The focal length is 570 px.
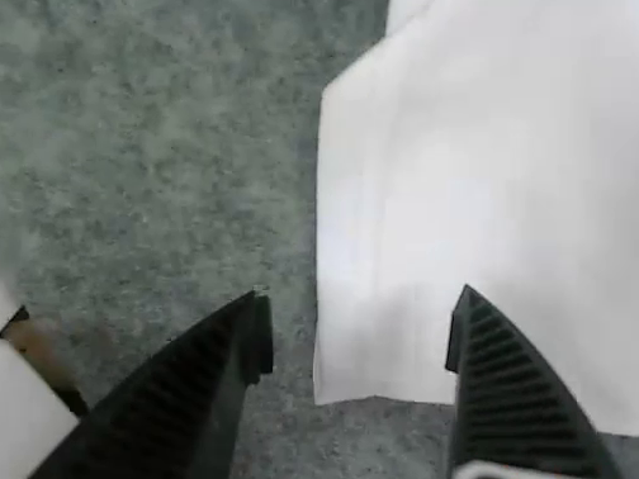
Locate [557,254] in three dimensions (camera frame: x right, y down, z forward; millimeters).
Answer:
(60, 4, 147)

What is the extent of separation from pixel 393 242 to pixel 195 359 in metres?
0.063

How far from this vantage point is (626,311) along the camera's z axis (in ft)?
0.497

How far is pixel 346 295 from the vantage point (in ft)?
0.513

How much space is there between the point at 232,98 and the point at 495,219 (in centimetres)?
7.0

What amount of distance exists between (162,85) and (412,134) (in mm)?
59

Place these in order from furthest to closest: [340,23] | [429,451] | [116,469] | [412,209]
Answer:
[429,451] → [412,209] → [340,23] → [116,469]

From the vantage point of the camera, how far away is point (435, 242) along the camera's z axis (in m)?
0.148

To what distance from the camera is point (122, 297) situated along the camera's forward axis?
0.159m

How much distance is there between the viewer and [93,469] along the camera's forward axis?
0.266 feet

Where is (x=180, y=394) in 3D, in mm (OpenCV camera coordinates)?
(-24, 26, 98)

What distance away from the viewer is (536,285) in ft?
0.496

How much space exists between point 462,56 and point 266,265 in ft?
0.232

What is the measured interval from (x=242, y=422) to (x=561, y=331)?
0.099m

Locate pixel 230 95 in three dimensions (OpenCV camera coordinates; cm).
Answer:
(-2.1, -3.3, 13.2)

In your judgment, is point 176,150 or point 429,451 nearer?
point 176,150

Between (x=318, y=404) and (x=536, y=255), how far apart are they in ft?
0.250

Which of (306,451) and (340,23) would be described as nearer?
(340,23)

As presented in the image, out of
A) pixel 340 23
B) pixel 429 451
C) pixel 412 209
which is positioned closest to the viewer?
pixel 340 23

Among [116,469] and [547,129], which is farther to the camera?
[547,129]

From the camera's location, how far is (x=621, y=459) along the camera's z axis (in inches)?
7.18

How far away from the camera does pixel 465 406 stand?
9.4 cm

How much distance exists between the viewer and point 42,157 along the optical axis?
0.141 meters
